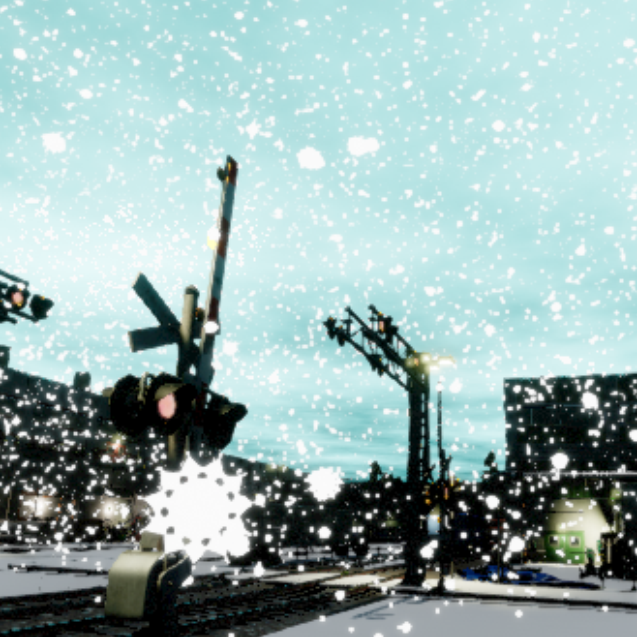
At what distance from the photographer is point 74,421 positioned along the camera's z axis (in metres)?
64.4

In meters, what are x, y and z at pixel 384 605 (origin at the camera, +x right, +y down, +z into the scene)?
(2.12, 9.13, 18.58)

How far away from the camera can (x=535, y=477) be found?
46.3 metres

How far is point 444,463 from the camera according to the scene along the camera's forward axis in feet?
72.2

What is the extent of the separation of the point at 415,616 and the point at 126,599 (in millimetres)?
11667

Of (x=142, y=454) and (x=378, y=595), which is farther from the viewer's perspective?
(x=142, y=454)

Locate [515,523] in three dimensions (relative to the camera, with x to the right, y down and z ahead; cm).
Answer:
(1600, 1664, 4686)

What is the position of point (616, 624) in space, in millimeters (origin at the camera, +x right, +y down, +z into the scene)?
(8178, 8394, 15329)

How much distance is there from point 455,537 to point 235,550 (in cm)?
2696

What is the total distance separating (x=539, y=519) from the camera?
46464 millimetres

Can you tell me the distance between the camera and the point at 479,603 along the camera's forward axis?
19.6 m

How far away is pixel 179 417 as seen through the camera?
305 inches

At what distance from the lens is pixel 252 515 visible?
123 ft

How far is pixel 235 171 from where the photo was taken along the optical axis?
10069 mm

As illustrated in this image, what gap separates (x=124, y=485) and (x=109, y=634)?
60.8 meters

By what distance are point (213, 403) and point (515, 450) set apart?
45154 millimetres

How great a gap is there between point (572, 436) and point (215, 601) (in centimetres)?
3890

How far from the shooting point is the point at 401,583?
2252 centimetres

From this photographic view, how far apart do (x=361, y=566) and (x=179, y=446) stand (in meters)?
28.3
